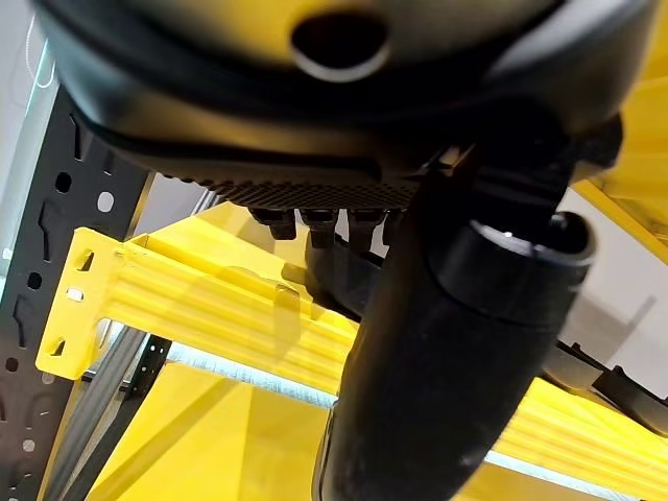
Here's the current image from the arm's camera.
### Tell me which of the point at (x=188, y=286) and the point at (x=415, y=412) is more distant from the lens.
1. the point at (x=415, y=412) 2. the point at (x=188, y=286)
2

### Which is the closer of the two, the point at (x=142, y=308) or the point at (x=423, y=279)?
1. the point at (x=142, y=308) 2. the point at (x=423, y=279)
2

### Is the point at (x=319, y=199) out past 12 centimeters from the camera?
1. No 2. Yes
1

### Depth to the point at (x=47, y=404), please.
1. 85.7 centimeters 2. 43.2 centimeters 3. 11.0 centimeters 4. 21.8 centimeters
4

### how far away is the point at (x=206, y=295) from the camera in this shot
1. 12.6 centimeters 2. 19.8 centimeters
2

